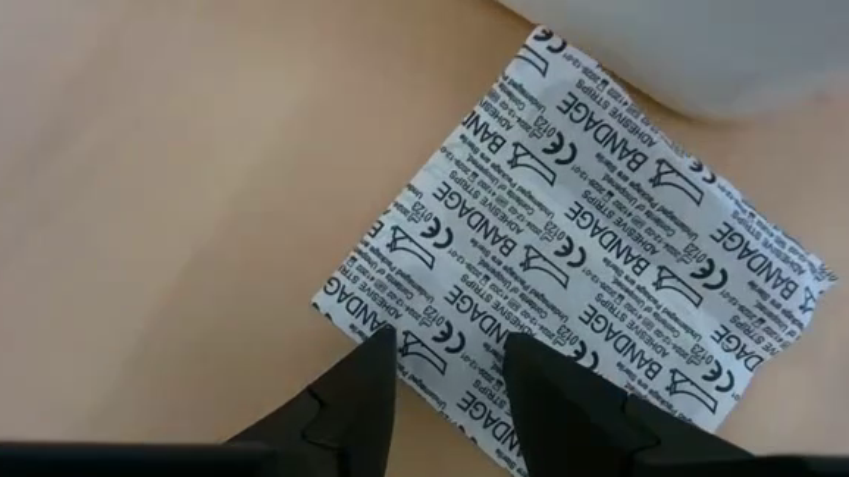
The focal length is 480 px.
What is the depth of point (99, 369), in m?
0.10
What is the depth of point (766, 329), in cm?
10.1
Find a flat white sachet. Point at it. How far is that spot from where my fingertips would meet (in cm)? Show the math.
Where the fingertips would meet: pixel (450, 352), depth ≈ 11.0 cm
Flat white sachet: pixel (594, 250), depth ≈ 10.3 cm
Ahead = object depth - fingertip depth = 10.3 - 11.0 = -0.7 cm
Right of the fingertips ≈ 3.1 cm
Down from the fingertips ≈ -2.3 cm
Distance = √(ahead² + right² + down²) = √((-0.7)² + 3.1² + (-2.3)²) = 3.9 cm
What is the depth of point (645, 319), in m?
0.10
